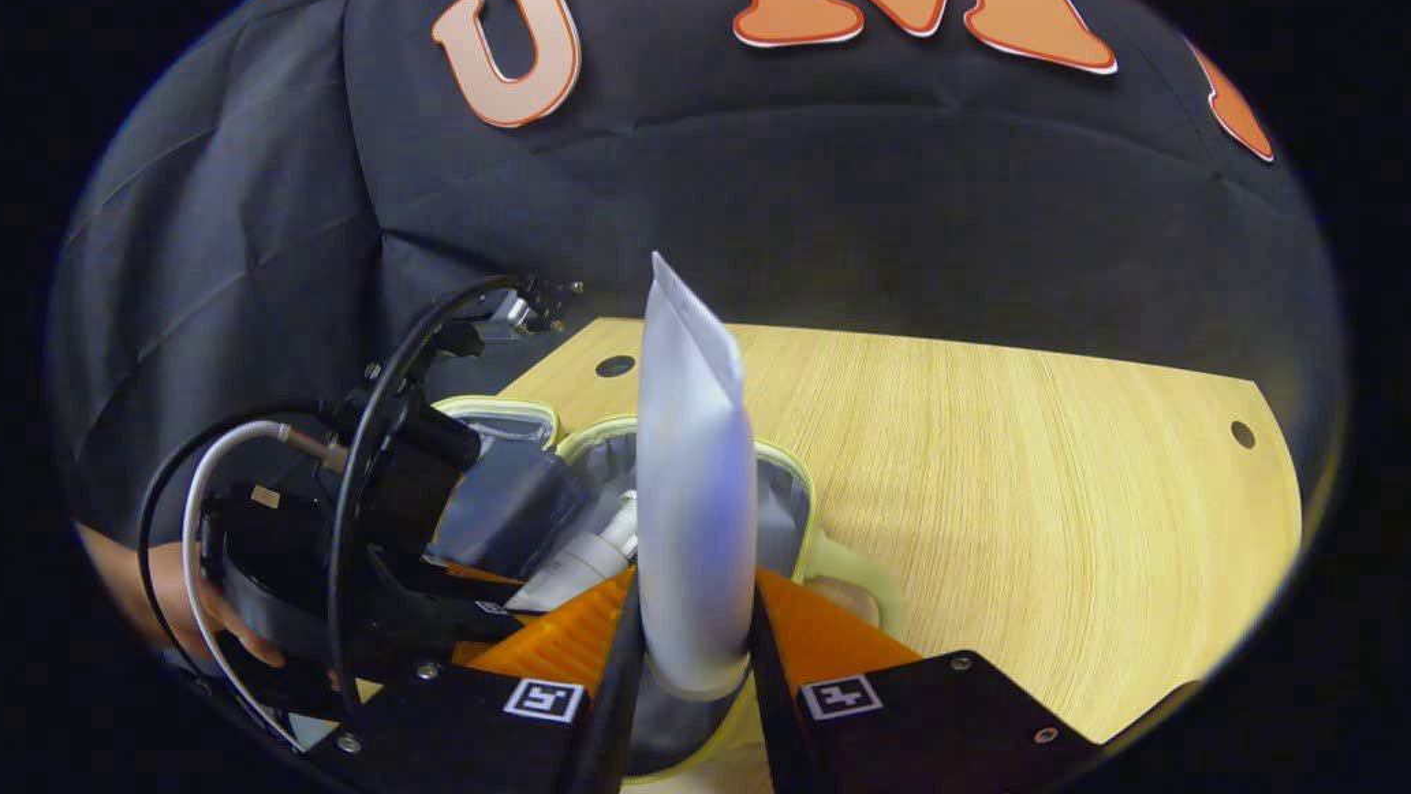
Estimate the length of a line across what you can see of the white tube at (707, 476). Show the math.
Actual size ~ 2.8 cm
Opposite edges: (635, 476), (757, 476)
Size in pixels = 757 - 635 = 122 px
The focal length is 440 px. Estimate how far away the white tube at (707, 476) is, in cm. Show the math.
Depth = focal length * actual size / size in pixels = 440 * 2.8 / 122 = 10.1 cm
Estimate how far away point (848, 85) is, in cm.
26.9
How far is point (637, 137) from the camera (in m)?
0.392
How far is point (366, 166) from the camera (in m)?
0.532
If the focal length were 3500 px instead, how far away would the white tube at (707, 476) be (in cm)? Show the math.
Depth = focal length * actual size / size in pixels = 3500 * 2.8 / 122 = 80.3 cm
